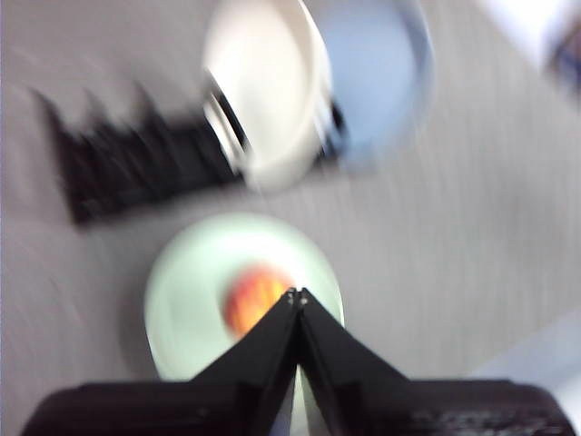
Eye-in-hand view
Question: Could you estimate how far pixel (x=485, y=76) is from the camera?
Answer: 30.3 in.

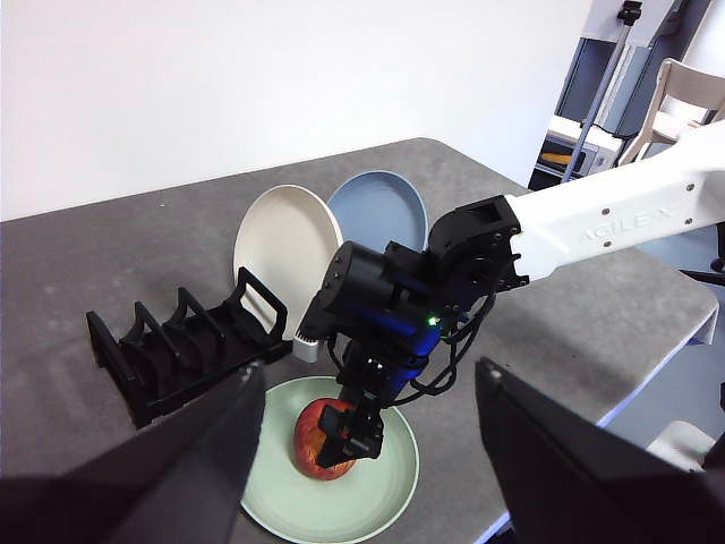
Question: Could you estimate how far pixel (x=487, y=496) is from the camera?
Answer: 21.9 in.

